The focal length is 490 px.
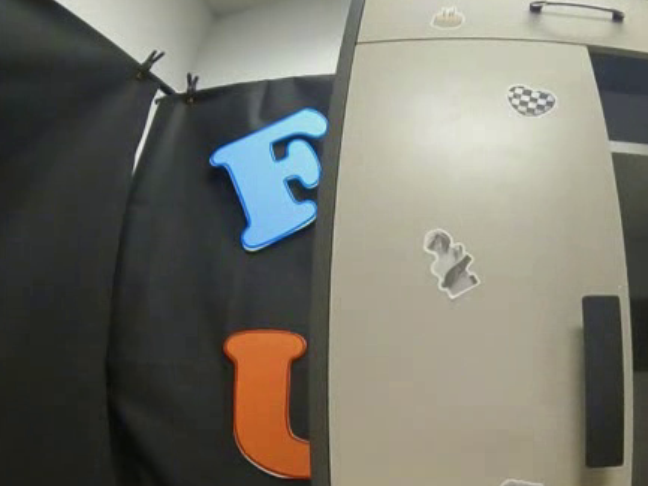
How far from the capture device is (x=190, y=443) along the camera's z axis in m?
0.793

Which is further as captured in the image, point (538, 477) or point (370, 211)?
point (370, 211)

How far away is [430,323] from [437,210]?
0.355 ft

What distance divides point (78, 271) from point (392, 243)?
2.131 ft

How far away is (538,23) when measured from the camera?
0.459 meters

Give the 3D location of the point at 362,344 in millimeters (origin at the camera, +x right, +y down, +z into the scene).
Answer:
(29, 89, 363)

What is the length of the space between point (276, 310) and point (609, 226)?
648mm

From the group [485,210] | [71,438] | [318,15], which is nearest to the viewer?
[485,210]

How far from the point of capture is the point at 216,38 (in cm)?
182.2

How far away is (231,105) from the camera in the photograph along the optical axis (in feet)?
3.674

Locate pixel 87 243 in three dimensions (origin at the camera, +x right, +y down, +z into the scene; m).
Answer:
(-0.447, -0.027, 0.829)

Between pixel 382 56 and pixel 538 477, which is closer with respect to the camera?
pixel 538 477

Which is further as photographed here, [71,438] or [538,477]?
[71,438]

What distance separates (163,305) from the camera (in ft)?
2.944

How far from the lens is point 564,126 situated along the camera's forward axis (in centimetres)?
39.4

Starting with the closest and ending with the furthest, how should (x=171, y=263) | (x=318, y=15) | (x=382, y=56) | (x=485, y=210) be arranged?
(x=485, y=210) < (x=382, y=56) < (x=171, y=263) < (x=318, y=15)

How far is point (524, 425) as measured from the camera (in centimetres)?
30.8

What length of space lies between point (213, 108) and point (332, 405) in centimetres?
98.0

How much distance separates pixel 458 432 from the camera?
320mm

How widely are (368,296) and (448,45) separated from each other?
317 mm

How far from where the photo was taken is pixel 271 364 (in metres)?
0.834

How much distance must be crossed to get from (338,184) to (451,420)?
243 millimetres

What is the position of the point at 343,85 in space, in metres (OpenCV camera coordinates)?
(0.010, -0.181, 0.465)
